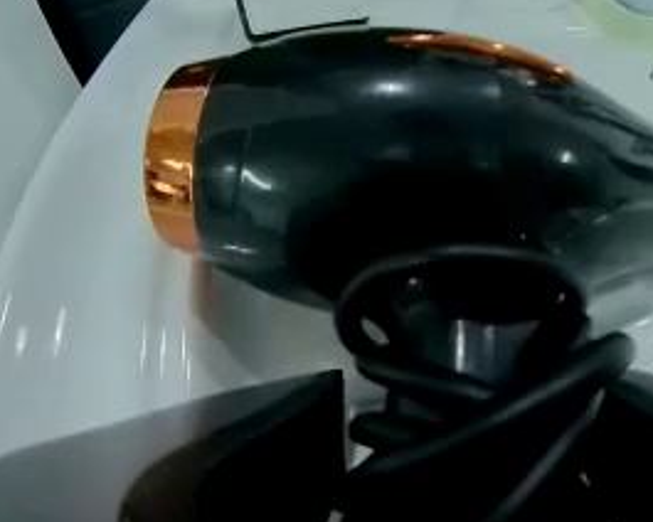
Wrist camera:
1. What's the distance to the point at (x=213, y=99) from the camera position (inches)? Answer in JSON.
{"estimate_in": 4.0}
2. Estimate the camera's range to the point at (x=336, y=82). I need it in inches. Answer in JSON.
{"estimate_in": 3.2}
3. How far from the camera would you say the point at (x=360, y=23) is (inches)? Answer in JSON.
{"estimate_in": 7.2}
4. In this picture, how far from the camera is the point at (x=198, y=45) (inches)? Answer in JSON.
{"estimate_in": 7.6}
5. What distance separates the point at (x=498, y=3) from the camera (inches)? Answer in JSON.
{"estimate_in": 6.9}
